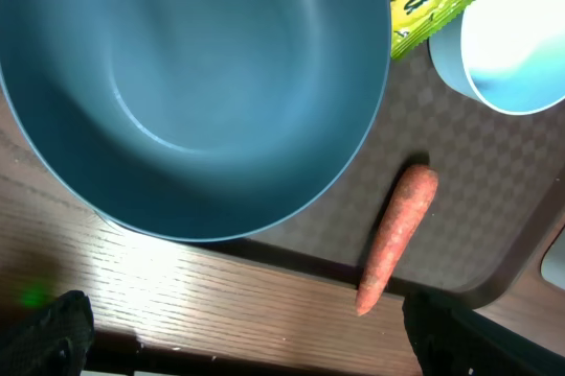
Suppose a fan blew on the carrot near (415, 188) from the side that faces away from the centre of the picture. Which way would it get pushed, right or left? Format: JSON
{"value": "left"}
If the brown serving tray near (501, 157) were pushed sideways toward the image's middle, would it go left or right? Format: JSON
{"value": "left"}
Which side of the image centre is crowded by the yellow-green snack packet near (421, 16), left or right? Format: JSON
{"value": "right"}
A vertical line starts at the photo's centre and slides sideways. To reach a side edge without ever crossing the yellow-green snack packet near (421, 16), which way should it slide, left or right? Format: JSON
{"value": "left"}
